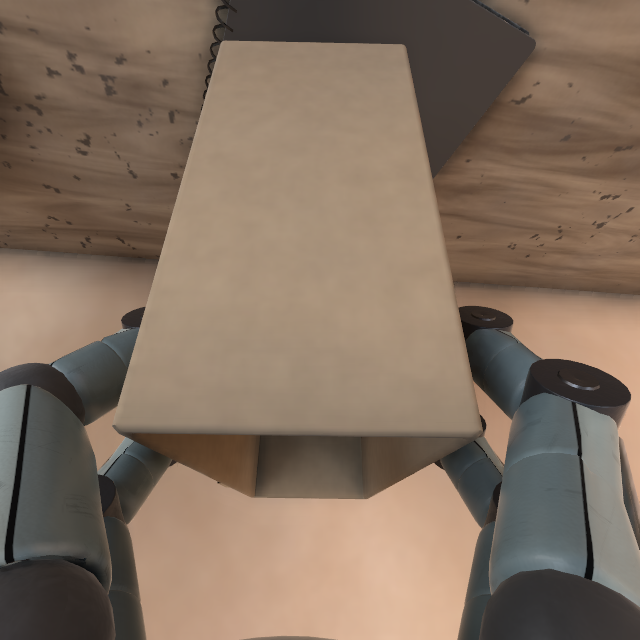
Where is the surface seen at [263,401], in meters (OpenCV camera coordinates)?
(-0.009, 0.014, 0.062)

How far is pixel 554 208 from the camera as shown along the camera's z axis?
11.66 inches

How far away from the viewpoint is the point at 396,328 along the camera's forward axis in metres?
0.069

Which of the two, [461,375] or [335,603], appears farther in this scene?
[335,603]

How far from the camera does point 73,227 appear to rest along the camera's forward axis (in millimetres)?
299

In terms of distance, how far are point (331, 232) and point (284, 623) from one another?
235 mm

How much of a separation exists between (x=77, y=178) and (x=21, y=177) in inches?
1.50

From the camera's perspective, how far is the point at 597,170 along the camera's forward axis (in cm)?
26.8

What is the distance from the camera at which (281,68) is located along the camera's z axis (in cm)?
11.2

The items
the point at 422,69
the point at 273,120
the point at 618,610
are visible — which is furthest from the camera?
the point at 422,69

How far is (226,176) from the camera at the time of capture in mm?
88

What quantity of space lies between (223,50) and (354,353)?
110 millimetres

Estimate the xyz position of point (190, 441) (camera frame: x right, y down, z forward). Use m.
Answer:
(-0.032, 0.030, 0.090)

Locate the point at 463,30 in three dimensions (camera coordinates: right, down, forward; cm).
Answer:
(7.1, -14.4, 18.4)

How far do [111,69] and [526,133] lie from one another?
254 mm

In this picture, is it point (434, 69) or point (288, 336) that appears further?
point (434, 69)

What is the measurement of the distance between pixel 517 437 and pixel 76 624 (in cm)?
6.7

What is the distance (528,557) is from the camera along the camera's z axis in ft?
0.145

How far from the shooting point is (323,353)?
66 millimetres

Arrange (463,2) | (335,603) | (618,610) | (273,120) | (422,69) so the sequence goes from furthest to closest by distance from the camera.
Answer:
(335,603) → (422,69) → (463,2) → (273,120) → (618,610)

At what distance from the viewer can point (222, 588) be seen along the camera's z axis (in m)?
0.217

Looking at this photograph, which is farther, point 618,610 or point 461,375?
point 461,375

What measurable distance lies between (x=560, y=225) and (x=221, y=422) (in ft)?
1.140
